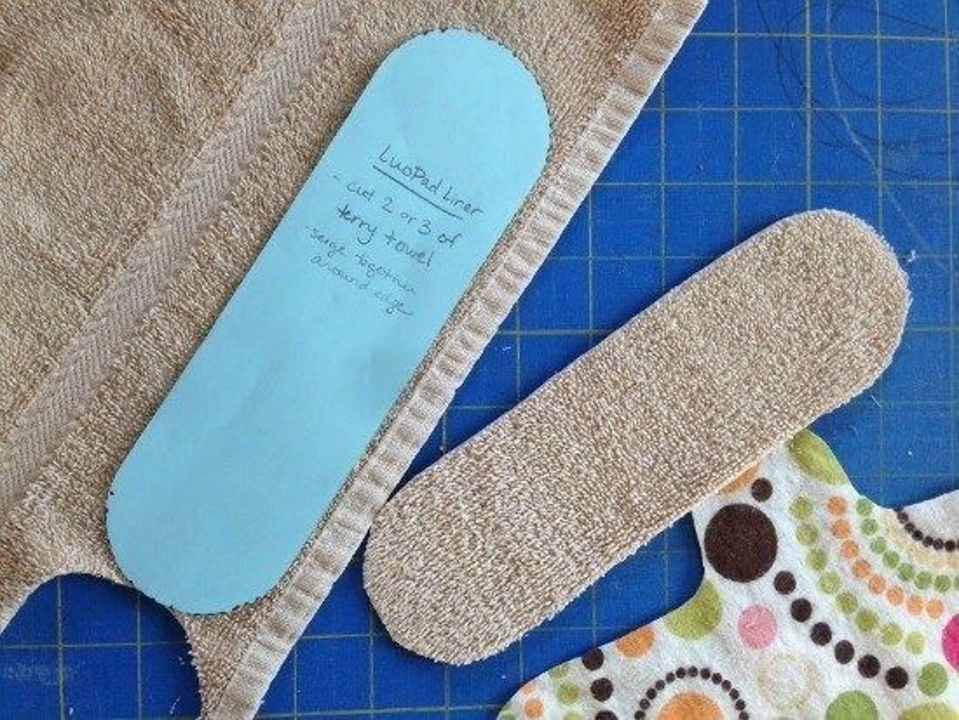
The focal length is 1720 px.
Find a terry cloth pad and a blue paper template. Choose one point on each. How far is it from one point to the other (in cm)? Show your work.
Terry cloth pad: at (637, 436), depth ~ 59.8 cm
Blue paper template: at (326, 323), depth ~ 58.1 cm
Offset in the image plane ~ 11.3 cm
Depth offset = 59.8 - 58.1 = 1.7 cm
Distance = sqrt(offset in the image plane**2 + depth offset**2) = sqrt(11.3**2 + 1.7**2) = 11.4 cm
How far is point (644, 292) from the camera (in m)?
0.61
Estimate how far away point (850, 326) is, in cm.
60.0
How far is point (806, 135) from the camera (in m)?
0.61
